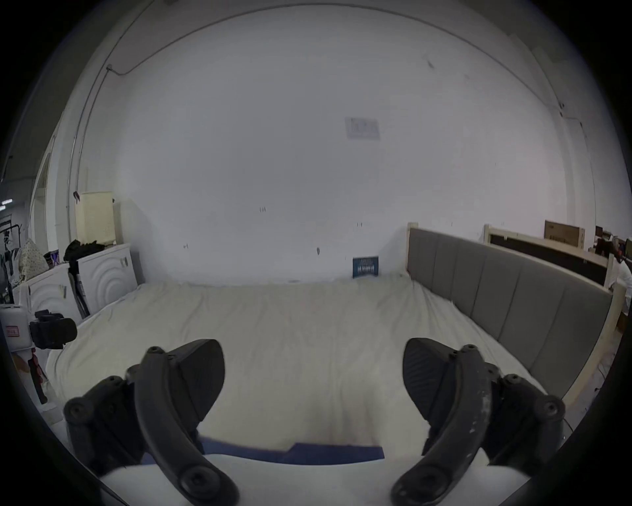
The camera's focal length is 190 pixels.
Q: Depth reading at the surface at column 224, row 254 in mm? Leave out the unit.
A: 1195
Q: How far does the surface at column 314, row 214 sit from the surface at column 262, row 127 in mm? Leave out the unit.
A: 690
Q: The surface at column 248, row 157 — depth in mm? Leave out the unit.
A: 1061
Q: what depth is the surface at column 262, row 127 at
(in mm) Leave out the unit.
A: 1015
